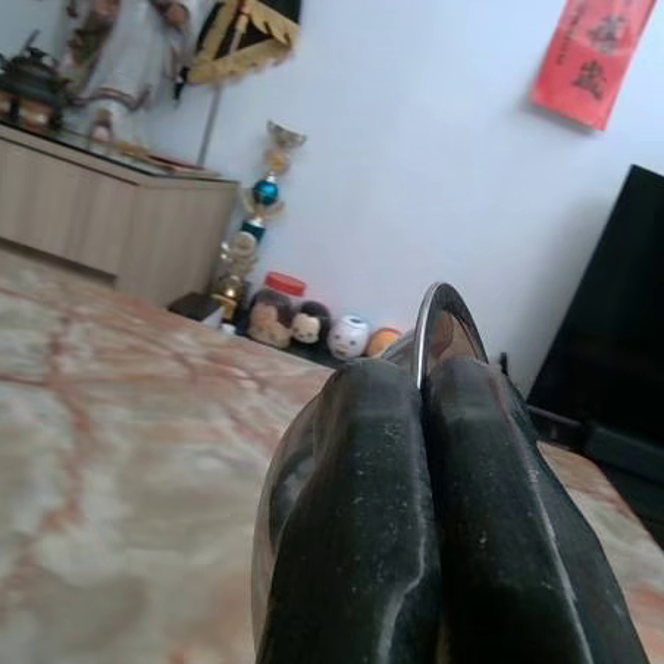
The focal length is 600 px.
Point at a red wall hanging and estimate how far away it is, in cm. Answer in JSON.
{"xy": [592, 52], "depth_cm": 137.7}
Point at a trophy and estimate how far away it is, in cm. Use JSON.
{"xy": [266, 193], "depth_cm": 146.1}
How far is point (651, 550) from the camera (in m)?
0.657
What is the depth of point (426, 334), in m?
0.108
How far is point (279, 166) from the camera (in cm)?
145.2
